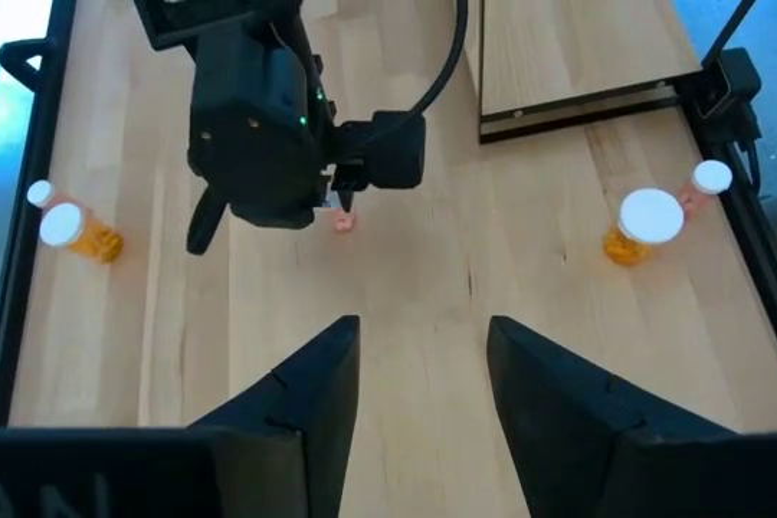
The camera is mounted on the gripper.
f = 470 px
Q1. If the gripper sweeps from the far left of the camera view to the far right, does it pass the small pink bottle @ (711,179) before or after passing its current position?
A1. after

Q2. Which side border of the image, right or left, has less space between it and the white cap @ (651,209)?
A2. right

